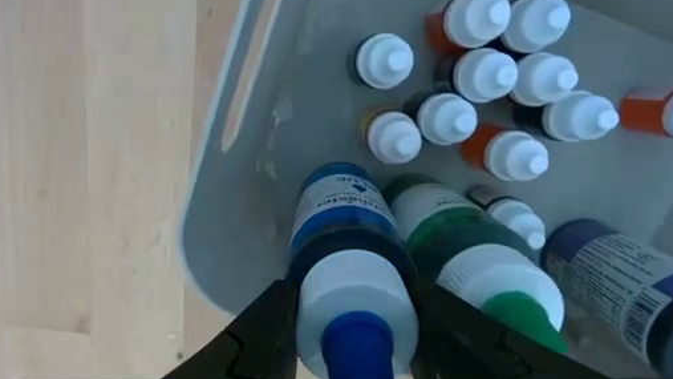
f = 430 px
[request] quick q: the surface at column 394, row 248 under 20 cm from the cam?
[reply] yes
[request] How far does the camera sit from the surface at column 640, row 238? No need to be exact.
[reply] The camera is 21 cm from the surface at column 640, row 238.
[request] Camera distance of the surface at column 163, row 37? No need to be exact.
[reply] The depth is 17 cm.
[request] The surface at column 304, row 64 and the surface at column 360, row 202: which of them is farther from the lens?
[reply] The surface at column 304, row 64 is further away.
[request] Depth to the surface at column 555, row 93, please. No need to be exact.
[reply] Roughly 16 cm.
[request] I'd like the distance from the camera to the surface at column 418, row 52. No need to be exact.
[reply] That's 18 cm.
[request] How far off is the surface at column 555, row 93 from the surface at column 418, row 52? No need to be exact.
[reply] 5 cm or so.
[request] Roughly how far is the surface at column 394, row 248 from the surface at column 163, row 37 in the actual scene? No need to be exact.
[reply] Roughly 13 cm.
